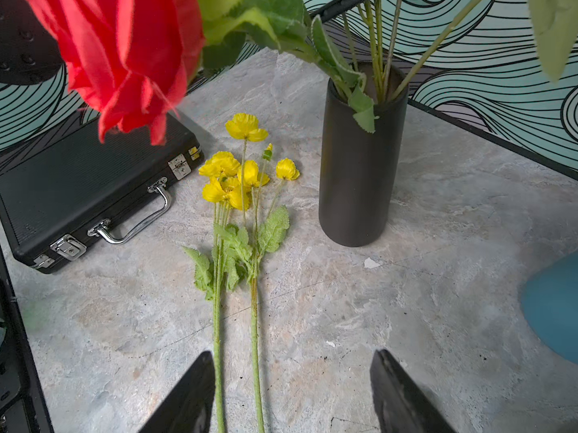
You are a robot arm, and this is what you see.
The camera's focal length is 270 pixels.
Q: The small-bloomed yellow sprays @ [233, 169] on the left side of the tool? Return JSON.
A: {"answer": true}
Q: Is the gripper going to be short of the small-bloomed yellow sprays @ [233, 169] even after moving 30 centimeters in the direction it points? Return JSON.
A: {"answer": true}
